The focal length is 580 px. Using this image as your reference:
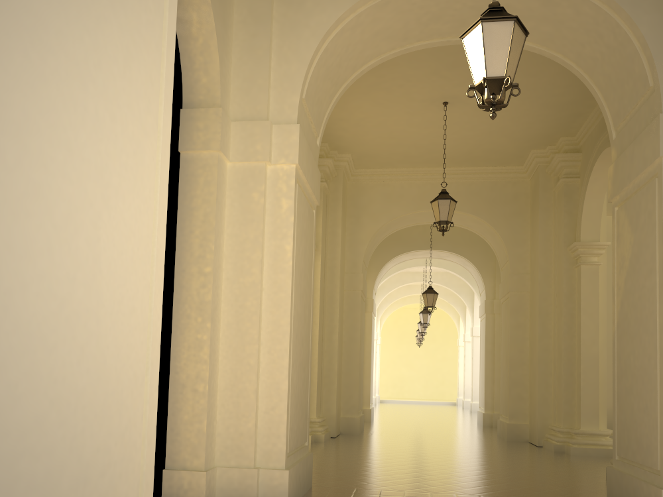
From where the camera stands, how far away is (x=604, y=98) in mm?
7235

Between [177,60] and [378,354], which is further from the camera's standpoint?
[378,354]

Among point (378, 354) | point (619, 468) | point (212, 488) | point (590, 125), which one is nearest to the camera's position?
point (212, 488)

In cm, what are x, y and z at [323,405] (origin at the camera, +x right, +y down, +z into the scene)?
(-18, 360, 1299)

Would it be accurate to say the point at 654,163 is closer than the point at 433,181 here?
Yes

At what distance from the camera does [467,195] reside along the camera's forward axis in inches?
578

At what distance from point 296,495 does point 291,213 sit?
118 inches

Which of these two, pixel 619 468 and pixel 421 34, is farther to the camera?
pixel 421 34

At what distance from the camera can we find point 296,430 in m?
6.17

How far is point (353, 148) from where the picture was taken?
1371 cm

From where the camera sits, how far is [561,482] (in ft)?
25.3

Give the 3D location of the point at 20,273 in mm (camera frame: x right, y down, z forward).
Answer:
(-980, 79, 1840)

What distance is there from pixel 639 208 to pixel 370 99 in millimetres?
6220

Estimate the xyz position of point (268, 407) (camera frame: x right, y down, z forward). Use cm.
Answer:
(-65, 161, 575)

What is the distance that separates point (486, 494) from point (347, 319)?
795 centimetres

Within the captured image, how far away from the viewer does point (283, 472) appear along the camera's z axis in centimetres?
553

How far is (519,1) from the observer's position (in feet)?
22.8

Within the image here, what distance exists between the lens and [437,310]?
40.4 meters

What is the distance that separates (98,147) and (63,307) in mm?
671

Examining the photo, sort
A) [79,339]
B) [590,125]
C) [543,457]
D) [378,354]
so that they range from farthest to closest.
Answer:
[378,354], [590,125], [543,457], [79,339]

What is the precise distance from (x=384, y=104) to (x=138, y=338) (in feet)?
31.9

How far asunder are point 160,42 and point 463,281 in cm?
2581

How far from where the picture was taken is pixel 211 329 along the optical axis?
5.64m
